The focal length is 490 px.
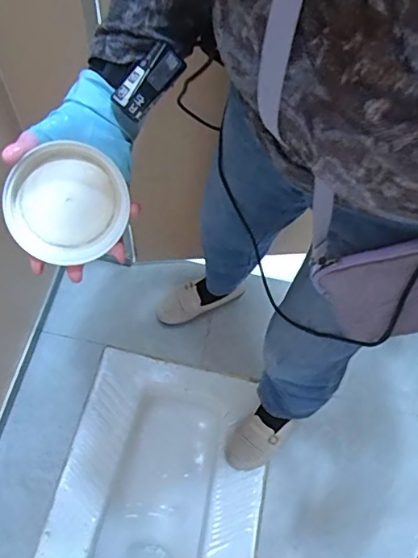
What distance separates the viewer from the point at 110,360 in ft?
4.034

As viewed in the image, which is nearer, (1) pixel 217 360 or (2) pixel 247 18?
(2) pixel 247 18

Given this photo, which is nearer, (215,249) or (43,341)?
(215,249)

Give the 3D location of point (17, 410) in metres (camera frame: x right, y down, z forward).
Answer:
(-0.461, 0.317, 1.145)

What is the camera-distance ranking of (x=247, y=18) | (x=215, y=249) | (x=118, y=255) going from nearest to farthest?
(x=247, y=18)
(x=118, y=255)
(x=215, y=249)

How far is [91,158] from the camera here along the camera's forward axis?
421 millimetres

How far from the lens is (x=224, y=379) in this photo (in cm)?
123.4

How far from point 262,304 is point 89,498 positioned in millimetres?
612

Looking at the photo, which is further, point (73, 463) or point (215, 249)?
point (73, 463)

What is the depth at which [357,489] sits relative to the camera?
1147mm

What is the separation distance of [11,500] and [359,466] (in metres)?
0.793

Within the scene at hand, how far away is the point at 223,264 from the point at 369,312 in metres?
0.465

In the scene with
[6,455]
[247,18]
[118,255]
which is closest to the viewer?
[247,18]

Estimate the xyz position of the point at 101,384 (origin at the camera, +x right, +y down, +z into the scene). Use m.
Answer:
(-0.271, 0.263, 1.211)

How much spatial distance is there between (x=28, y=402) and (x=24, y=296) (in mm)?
261

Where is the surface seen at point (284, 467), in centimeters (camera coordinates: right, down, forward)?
(16.9, 43.0, 115.2)

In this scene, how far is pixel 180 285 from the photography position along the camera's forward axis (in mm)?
1273

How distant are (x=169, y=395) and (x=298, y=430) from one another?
31.2cm

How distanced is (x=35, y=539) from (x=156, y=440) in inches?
13.21

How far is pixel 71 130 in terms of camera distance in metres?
0.424

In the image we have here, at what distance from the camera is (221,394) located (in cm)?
121.8

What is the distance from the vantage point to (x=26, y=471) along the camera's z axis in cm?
110.7

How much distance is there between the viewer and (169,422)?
1194mm
